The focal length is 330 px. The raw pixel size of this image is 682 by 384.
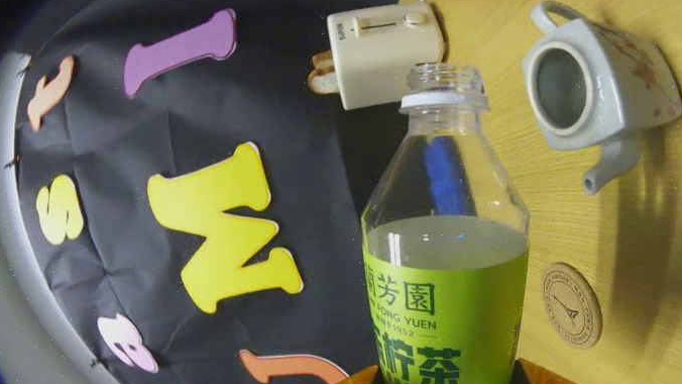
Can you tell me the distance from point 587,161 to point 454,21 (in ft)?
0.959

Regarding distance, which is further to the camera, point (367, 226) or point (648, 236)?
point (648, 236)

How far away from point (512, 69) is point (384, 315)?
272mm

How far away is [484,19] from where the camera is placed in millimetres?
273

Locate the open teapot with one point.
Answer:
(594,86)

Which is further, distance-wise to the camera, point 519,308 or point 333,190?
point 333,190

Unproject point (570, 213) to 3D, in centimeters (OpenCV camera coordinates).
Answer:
(18.3, 1.5, 21.2)

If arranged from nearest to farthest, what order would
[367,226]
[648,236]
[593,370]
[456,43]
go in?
[367,226] → [648,236] → [593,370] → [456,43]

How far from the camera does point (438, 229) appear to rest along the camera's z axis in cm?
8.8

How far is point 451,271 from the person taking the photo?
0.275ft

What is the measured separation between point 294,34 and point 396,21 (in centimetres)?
32.3

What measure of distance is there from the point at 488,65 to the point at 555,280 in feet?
0.870

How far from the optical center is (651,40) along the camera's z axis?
9.2 centimetres

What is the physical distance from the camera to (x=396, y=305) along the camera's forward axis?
0.093 m

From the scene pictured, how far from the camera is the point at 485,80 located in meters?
0.313

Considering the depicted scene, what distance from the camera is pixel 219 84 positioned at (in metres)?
0.696

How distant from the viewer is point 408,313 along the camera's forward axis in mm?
90

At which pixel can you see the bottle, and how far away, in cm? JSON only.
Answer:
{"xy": [445, 268], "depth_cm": 8.4}

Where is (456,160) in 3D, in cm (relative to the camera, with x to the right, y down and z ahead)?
(3.5, -1.2, 9.5)
